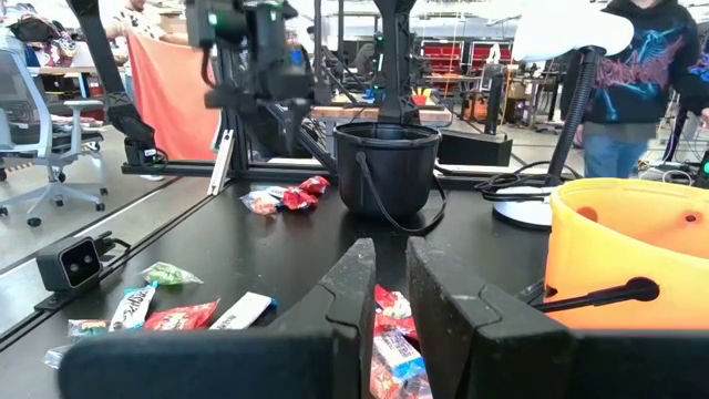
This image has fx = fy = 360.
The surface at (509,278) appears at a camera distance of 0.42 m.
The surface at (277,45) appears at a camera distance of 0.49 m.
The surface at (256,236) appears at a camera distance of 0.52 m.
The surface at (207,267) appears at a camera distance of 0.44 m.
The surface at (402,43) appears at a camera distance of 0.64 m.
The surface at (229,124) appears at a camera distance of 0.75 m.
